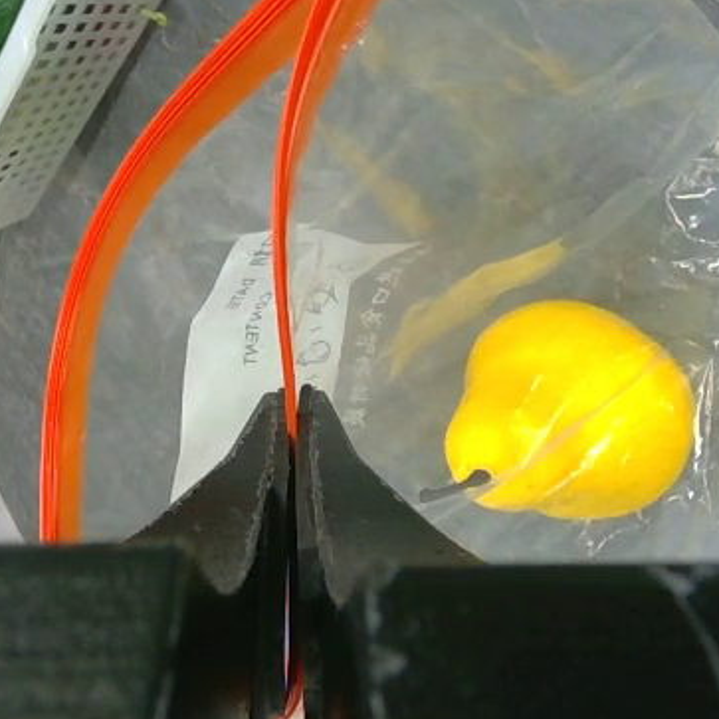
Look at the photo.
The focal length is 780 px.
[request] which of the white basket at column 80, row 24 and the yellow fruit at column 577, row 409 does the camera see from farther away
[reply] the white basket
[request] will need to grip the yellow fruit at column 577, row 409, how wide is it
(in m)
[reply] about 0.069 m
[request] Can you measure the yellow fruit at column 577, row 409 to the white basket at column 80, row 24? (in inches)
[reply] about 10.9 in
